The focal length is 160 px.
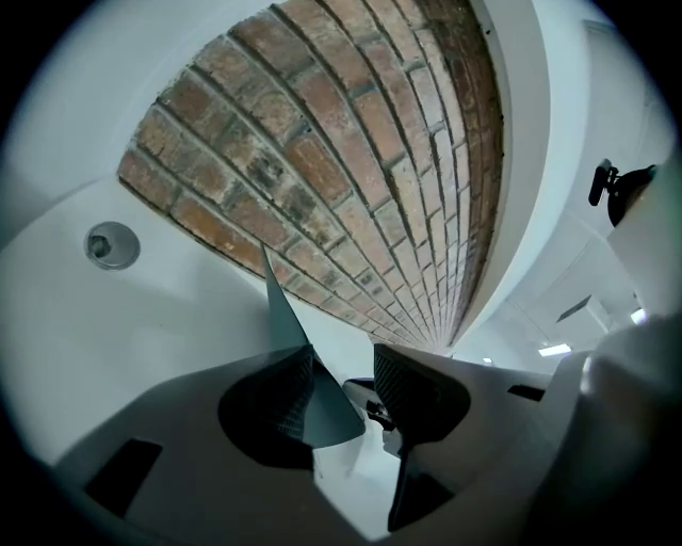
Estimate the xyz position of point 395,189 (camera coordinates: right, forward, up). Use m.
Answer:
(0.102, 0.279, 0.151)

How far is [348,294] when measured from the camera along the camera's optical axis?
0.43 meters

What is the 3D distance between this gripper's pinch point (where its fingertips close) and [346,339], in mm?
388

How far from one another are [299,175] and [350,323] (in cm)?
47.8

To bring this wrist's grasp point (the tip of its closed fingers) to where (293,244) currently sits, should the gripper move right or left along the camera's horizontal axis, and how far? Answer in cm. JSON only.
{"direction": "left", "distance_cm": 9.4}

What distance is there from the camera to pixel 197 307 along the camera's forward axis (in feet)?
0.49

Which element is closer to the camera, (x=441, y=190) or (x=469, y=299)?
(x=441, y=190)

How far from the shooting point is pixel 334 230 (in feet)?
0.95

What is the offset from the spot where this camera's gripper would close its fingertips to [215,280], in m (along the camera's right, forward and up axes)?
(-0.190, 0.088, 0.036)

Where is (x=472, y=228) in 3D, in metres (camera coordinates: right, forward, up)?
(0.467, 0.476, 0.143)

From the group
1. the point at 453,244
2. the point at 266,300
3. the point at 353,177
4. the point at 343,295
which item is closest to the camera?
the point at 353,177

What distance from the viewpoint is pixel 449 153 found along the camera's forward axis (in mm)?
260

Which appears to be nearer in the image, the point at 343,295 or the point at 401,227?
the point at 401,227

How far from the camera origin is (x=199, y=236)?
20.0cm

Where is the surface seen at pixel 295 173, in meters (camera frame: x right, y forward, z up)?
(-0.065, 0.204, 0.135)

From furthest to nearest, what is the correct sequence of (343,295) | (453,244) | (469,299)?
(469,299), (453,244), (343,295)

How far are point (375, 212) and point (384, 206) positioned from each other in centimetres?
2.1

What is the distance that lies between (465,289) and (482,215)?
0.62 m

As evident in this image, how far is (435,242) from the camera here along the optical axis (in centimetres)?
43.7

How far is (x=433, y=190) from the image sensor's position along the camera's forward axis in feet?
1.02

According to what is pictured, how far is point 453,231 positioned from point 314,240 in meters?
0.43

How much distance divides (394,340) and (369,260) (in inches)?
30.87

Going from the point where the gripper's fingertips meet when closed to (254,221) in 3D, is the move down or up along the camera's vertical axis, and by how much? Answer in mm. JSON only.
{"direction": "up", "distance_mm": 126}

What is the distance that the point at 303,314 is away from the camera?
1.176ft

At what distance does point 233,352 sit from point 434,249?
20.99 inches

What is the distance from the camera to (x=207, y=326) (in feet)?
0.49
